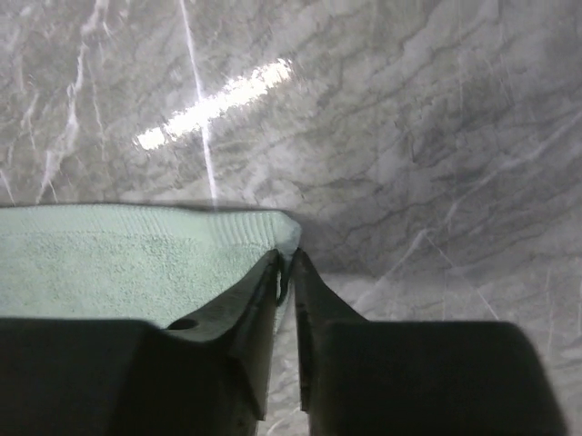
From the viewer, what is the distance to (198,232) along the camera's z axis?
0.508 ft

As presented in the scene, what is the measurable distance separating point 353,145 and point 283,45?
0.136 ft

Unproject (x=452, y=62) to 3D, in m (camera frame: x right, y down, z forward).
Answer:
(0.049, -0.049, 0.112)

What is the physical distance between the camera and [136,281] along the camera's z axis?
0.571 feet

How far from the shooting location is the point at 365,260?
14.5cm

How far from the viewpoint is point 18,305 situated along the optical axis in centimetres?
20.0

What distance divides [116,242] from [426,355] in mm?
166

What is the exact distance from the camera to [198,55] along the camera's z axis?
0.415 ft

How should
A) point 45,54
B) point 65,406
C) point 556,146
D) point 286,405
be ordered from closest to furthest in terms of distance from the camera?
point 65,406, point 556,146, point 45,54, point 286,405

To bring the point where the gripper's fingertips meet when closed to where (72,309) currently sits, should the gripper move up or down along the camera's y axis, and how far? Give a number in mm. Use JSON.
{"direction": "down", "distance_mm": 32}

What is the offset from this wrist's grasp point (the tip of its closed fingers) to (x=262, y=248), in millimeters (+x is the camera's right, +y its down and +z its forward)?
(-10, -5, 2)

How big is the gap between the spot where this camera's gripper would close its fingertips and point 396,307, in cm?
5.1

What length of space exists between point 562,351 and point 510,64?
11.5 centimetres

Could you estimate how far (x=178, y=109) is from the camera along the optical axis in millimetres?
136

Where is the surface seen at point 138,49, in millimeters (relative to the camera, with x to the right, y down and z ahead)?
(-58, -61, 130)

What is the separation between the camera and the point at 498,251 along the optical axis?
133mm

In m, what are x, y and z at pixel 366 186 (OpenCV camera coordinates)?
(0.025, -0.011, 0.133)

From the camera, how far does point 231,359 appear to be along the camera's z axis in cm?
6.0

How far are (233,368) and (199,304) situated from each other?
0.387 feet

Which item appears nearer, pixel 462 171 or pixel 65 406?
pixel 65 406

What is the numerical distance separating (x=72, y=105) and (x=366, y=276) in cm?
13.9

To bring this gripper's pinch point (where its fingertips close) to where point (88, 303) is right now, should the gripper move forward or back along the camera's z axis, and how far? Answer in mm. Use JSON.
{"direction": "forward", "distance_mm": 39}

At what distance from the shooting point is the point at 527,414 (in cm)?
2.9

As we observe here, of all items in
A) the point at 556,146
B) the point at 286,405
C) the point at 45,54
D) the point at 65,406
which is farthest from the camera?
the point at 286,405

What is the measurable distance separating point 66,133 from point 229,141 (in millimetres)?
73

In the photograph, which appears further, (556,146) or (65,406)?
(556,146)
